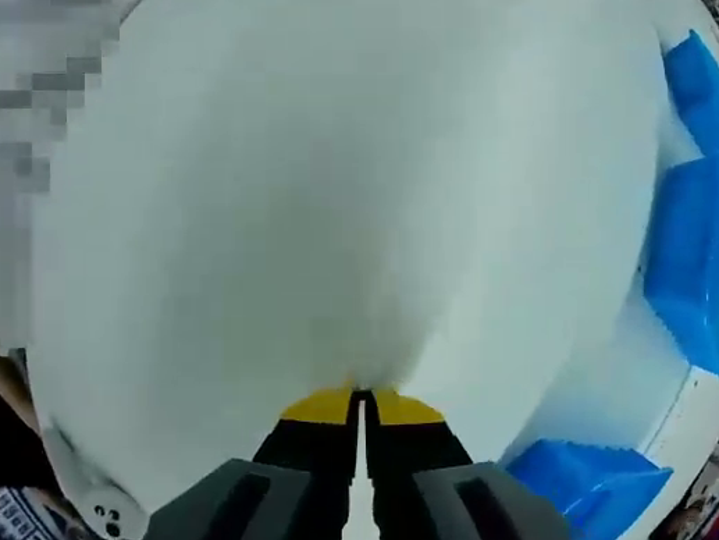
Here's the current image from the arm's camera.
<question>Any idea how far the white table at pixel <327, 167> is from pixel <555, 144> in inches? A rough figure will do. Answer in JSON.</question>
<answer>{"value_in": 5}</answer>
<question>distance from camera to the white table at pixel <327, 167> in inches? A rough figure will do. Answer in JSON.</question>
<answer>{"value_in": 5}</answer>
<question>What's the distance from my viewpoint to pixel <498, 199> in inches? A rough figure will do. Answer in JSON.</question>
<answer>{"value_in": 5}</answer>
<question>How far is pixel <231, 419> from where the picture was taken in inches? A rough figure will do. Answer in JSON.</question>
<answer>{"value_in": 5}</answer>
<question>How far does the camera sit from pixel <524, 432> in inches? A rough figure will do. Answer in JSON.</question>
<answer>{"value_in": 5}</answer>
